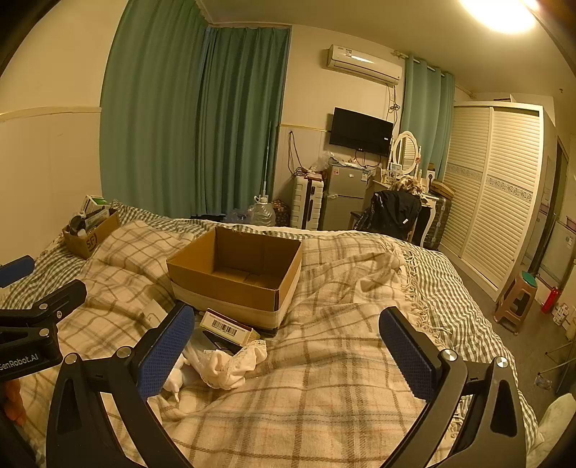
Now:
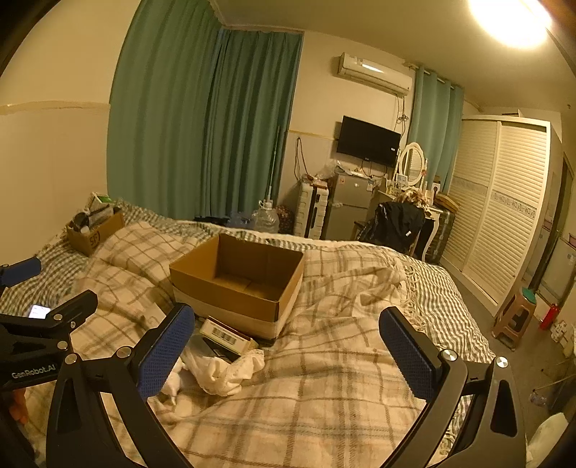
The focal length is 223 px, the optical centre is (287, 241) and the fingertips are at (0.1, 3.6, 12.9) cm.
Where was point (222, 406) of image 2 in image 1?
[227, 400]
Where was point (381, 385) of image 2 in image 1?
[386, 370]
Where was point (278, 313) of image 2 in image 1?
[278, 302]
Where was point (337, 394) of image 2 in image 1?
[343, 380]
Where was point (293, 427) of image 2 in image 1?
[300, 416]
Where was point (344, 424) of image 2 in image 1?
[352, 411]
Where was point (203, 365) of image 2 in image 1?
[205, 359]
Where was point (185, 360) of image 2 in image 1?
[187, 355]
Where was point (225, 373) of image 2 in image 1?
[227, 366]
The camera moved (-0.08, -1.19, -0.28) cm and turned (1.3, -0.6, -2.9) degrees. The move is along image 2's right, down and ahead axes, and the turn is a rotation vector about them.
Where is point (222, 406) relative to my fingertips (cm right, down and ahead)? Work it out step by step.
Same point in image 1: (227, 400)
Lens distortion: too large to triangulate
Estimated depth ≈ 20.8 cm
Right of the camera ≈ -8.0 cm
Down from the camera ≈ 20.2 cm
From the fingertips = (right, down, depth) - fingertips = (-8.0, 20.2, 20.8) - (0.1, 3.6, 12.9) = (-8.1, 16.6, 7.9) cm
If I closed now, would that point be between the fingertips? no
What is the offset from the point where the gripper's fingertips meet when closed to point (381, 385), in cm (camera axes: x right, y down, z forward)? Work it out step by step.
Same point in image 1: (386, 370)
Lens distortion: too large to triangulate
Estimated depth ≈ 21.4 cm
Right of the camera ≈ 11.5 cm
Down from the camera ≈ 17.7 cm
From the fingertips = (right, down, depth) - fingertips = (11.5, 17.7, 21.4) - (0.1, 3.6, 12.9) = (11.4, 14.1, 8.5) cm
If I closed now, would that point be between the fingertips? no
